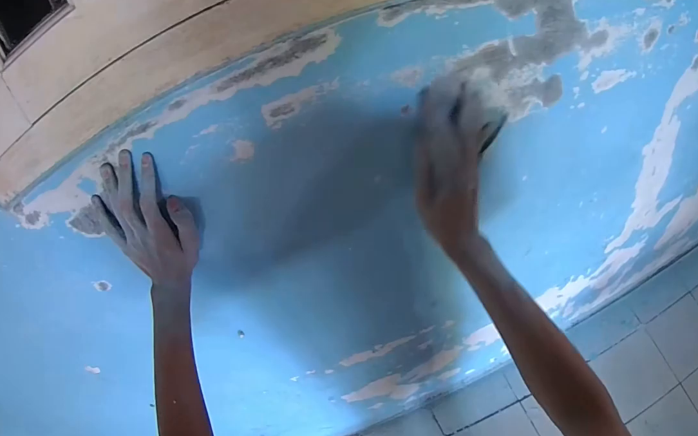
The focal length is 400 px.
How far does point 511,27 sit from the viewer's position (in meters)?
0.33

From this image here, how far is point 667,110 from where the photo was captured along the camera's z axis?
49.2cm

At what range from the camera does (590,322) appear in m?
1.32

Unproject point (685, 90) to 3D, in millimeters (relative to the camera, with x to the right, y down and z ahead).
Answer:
(549, -224, 461)

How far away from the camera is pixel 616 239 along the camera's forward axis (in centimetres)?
81.0

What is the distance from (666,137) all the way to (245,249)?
718mm

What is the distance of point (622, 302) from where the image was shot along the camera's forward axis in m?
1.36

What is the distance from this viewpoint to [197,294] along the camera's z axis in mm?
493

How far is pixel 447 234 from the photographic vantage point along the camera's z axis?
0.40 metres

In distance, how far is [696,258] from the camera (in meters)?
1.30

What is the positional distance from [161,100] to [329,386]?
2.579 feet

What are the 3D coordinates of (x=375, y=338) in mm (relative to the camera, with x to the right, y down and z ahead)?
(47, 242, 773)

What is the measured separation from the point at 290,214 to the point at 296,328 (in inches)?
10.78

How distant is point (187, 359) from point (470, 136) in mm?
380

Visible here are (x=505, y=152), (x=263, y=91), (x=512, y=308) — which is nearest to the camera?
(x=263, y=91)

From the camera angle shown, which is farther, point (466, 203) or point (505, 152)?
point (505, 152)

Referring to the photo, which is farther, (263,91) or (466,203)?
(466,203)

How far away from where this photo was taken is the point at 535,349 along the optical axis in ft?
1.14

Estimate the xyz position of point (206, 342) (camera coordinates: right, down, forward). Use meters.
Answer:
(-0.239, 0.193, 0.590)

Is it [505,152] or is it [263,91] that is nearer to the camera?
[263,91]

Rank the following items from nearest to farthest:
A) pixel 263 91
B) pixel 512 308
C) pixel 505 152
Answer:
pixel 263 91, pixel 512 308, pixel 505 152

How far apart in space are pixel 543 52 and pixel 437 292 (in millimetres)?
469

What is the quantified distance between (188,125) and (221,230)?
137 mm
